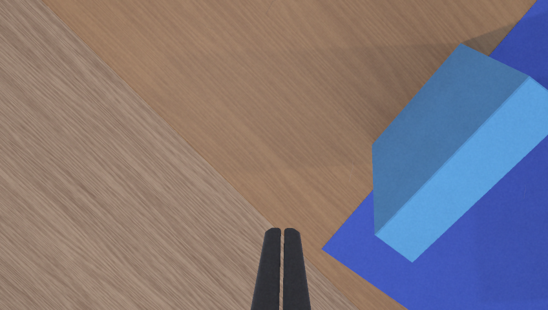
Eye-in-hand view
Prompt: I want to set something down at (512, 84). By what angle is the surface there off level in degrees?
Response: 90

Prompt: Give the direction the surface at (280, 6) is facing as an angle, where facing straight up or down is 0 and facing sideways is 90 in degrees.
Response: 0

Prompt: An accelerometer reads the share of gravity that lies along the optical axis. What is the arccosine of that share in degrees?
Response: 22

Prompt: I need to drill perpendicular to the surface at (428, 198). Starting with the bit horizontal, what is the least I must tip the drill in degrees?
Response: 90

